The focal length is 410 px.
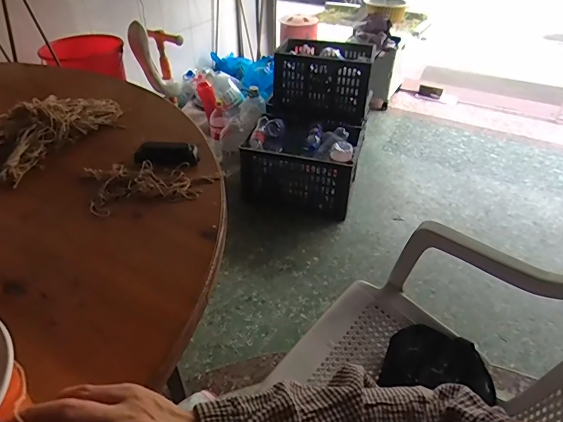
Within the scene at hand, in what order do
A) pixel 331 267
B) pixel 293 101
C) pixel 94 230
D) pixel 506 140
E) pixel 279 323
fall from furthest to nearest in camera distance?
pixel 506 140 > pixel 293 101 > pixel 331 267 > pixel 279 323 > pixel 94 230

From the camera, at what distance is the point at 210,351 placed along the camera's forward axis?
1279 mm

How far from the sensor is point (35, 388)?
0.405m

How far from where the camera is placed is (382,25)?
2.199 meters

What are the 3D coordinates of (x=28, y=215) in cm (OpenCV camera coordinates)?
(-37.8, 0.6, 61.1)

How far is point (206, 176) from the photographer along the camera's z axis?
2.273 feet

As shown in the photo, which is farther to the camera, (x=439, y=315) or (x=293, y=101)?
(x=293, y=101)

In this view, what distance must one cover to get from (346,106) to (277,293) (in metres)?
0.896

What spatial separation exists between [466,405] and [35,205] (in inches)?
24.74

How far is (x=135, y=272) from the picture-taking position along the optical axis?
0.527 m

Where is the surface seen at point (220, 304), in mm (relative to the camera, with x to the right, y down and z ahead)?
(-214, 326, 1423)

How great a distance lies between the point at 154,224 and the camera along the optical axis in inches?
23.27

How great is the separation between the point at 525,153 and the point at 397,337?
185.1cm

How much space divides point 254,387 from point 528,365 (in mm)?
836

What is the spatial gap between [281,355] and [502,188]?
1394 millimetres

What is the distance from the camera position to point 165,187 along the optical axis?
65.8cm

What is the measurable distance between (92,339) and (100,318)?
26mm

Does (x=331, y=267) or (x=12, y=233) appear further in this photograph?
(x=331, y=267)

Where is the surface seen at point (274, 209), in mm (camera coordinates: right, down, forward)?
(-32, -8, 1778)

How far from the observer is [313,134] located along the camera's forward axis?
1.769 metres

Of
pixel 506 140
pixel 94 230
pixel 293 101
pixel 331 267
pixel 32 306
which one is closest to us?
pixel 32 306

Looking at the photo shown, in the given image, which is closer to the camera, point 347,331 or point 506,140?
point 347,331

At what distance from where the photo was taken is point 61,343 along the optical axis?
0.451m
